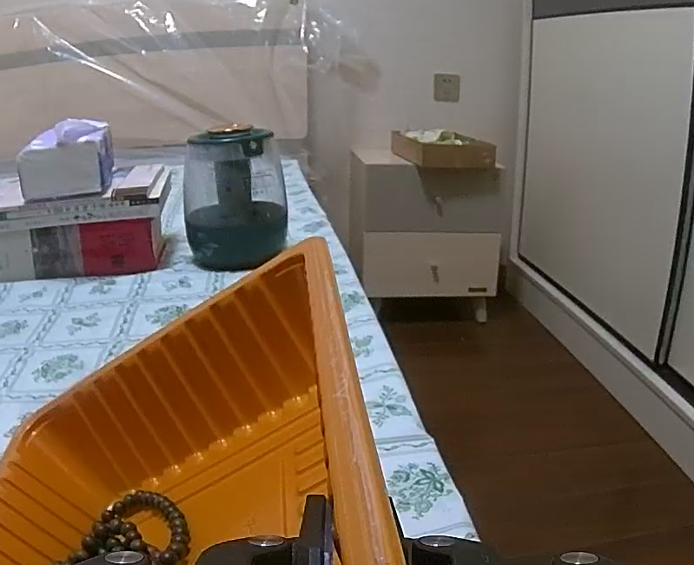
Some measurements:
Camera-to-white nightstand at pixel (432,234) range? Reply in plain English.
Measured from the camera, the white nightstand at pixel (432,234) is 5.9 feet away.
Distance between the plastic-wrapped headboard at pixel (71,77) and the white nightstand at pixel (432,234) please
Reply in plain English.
The estimated distance from the white nightstand at pixel (432,234) to the plastic-wrapped headboard at pixel (71,77) is 3.8 feet.
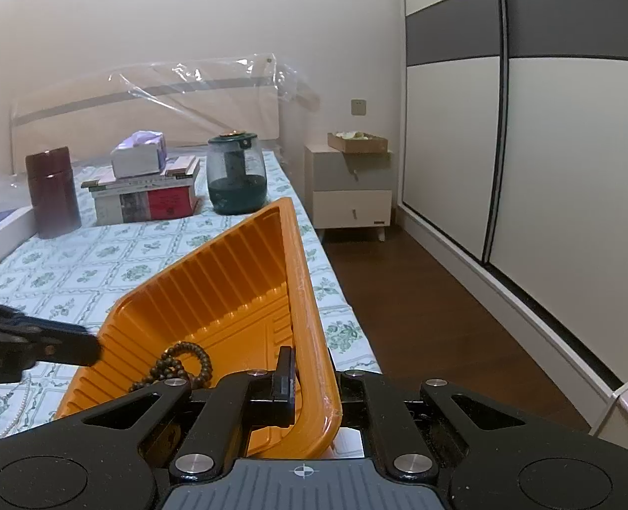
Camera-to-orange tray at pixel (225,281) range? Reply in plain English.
Measured from the camera, the orange tray at pixel (225,281) is 1.1 feet away.
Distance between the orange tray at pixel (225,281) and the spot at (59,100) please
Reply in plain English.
The estimated distance from the spot at (59,100) to the orange tray at pixel (225,281) is 6.5 feet.
